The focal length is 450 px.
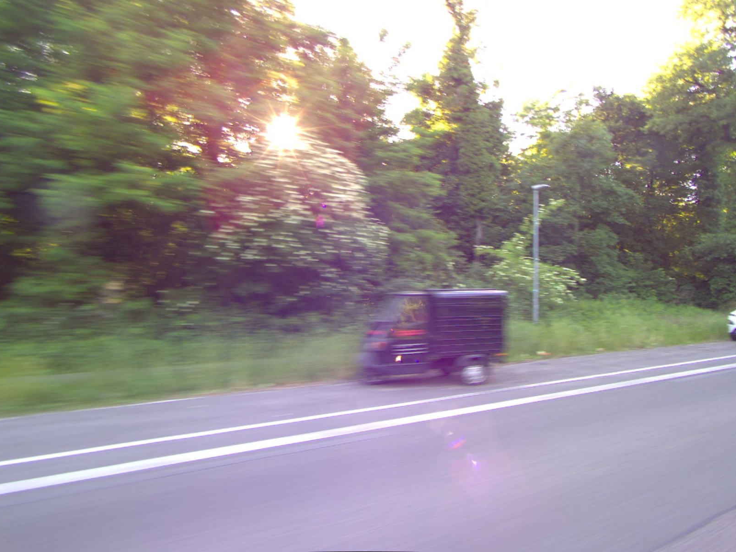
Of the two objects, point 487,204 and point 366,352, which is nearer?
point 366,352

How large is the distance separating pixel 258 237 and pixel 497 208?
18.4 metres

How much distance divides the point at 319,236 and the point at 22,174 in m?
6.77

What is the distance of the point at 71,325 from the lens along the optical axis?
33.4 feet

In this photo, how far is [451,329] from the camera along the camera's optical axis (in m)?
7.39

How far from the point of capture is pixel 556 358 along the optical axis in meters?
10.2

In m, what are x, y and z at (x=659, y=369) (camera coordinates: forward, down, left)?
(8.81, 1.74, -5.67)

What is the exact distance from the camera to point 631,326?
13.7 metres

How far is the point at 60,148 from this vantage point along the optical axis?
12.3 m

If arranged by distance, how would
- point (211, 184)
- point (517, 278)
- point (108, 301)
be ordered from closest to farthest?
point (211, 184) → point (108, 301) → point (517, 278)

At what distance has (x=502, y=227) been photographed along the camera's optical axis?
24.9 metres

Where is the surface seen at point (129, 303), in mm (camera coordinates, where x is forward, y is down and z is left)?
(10624, 621, 5603)

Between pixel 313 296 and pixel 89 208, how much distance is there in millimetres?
6850

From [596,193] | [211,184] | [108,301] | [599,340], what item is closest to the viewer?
[211,184]

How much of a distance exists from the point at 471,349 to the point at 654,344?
340 inches

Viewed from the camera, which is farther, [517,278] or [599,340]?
[517,278]

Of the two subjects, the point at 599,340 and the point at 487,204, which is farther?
the point at 487,204

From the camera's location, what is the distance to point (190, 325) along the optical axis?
1156cm

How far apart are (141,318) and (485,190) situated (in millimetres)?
20861

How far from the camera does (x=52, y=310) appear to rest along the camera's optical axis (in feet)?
33.8

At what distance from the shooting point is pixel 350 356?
28.4 feet

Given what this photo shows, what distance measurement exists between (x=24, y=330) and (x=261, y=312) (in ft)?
17.3

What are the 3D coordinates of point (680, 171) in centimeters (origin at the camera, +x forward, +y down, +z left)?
(3311, -734, -2271)
